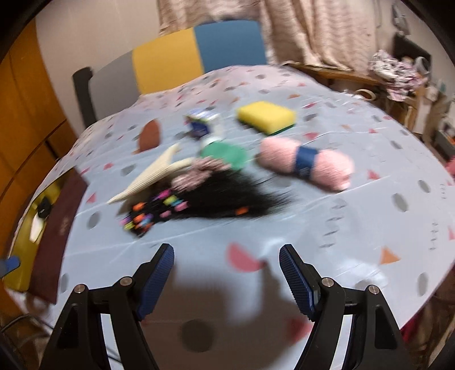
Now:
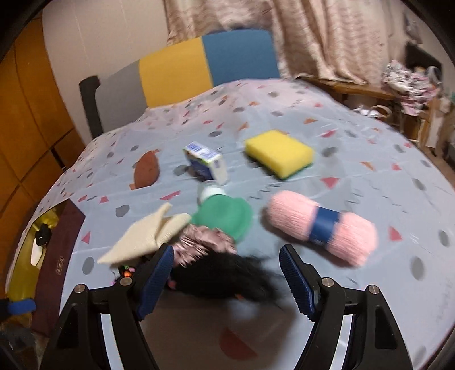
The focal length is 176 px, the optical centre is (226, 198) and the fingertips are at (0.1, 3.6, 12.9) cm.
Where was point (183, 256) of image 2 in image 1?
[189, 183]
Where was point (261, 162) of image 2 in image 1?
[251, 124]
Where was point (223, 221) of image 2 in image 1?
[223, 157]
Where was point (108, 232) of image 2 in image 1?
[114, 188]
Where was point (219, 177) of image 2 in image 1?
[217, 131]
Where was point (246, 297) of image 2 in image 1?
[247, 212]
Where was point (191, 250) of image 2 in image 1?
[196, 177]
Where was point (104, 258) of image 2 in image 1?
[114, 196]
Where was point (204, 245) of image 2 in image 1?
[207, 169]
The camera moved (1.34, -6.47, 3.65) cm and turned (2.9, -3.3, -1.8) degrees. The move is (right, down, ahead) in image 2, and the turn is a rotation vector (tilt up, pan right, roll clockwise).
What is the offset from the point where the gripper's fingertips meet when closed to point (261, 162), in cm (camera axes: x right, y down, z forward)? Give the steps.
Match in image 1: (251, 124)
Lens distortion: too large to triangulate
Depth by eye ≈ 27.4 cm
Right of the camera ≈ 5.7 cm
Down from the camera ≈ -5.9 cm
Offset = (right, down, depth) − fingertips = (5.7, -5.9, 27.4) − (0.1, 3.6, 12.9) = (5.6, -9.5, 14.5) cm
Between the fingers? no
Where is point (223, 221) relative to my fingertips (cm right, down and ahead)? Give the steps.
Match in image 1: (223, 157)
Lens distortion: small
Without the rotation = (223, 157) rotated by (-2.9, 3.3, 1.8) degrees = (234, 166)
Shift in y = 166 − 221 = -55 px
Pixels from centre = 166 − 198 = -32 px
Depth = (focal length × move down − pixels from centre × move ahead) / shift = (176 × (-6.47) − (-32) × 3.65) / (-55) = (-1138.72 − (-116.8)) / (-55) = -1021.92 / (-55) = 18.6 cm
Right of the camera = (x − centre x) × depth / focal length = (223 − 226) × 18.6 / 176 = -0.3 cm
Down from the camera = (y − centre y) × depth / focal length = (221 − 198) × 18.6 / 176 = 2.4 cm
Offset = (right, down, depth) − fingertips = (-0.3, 2.4, 18.6) − (0.1, 3.6, 12.9) = (-0.4, -1.2, 5.7) cm
Between the fingers? no
